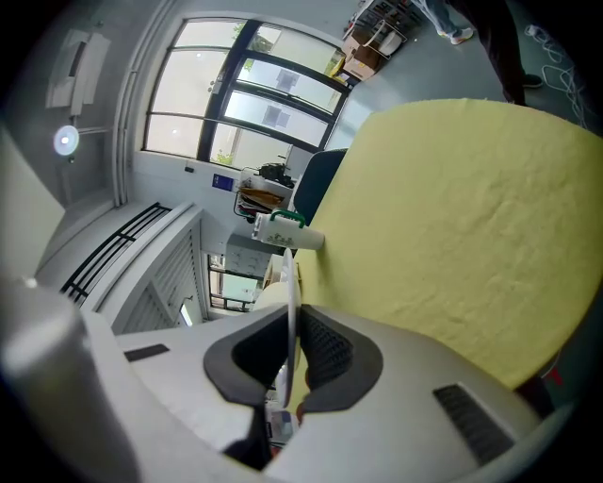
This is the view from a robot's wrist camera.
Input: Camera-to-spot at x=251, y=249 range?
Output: 3.29 metres
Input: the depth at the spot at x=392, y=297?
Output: 0.21 metres
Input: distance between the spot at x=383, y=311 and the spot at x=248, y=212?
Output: 2.93 metres
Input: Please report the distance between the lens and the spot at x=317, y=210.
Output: 0.62 metres
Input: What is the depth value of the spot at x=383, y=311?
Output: 0.22 metres
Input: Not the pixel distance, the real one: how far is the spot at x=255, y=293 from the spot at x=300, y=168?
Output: 4.29 metres
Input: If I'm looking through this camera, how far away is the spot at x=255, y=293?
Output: 4.79 metres
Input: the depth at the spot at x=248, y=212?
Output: 2.80 metres
